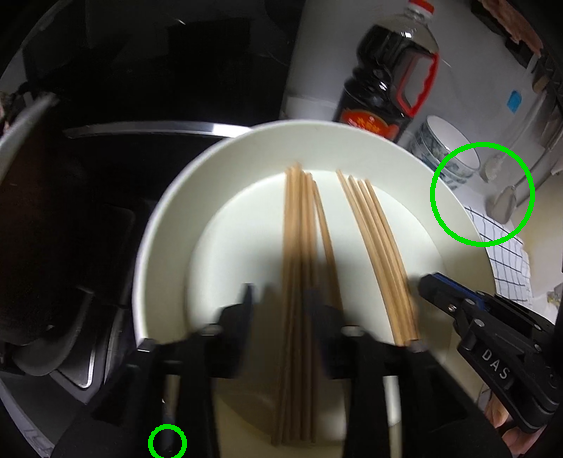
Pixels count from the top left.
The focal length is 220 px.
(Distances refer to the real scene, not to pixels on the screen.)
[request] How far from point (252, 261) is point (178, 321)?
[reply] 7.3 cm
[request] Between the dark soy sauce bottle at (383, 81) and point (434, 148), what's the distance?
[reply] 12.8 cm
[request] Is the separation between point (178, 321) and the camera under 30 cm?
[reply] Yes
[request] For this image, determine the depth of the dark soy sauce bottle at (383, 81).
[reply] 17.6 cm
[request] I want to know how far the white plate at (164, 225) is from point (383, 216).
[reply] 20.1 cm
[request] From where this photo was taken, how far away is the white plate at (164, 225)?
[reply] 11.6 cm
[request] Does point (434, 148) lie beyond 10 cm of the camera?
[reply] Yes
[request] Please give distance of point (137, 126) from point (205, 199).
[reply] 25.6 cm
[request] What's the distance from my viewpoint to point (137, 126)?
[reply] 26.3 cm
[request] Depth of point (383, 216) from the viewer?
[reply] 21.0 cm
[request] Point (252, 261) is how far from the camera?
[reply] 16.8 cm
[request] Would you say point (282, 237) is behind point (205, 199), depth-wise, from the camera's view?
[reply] Yes
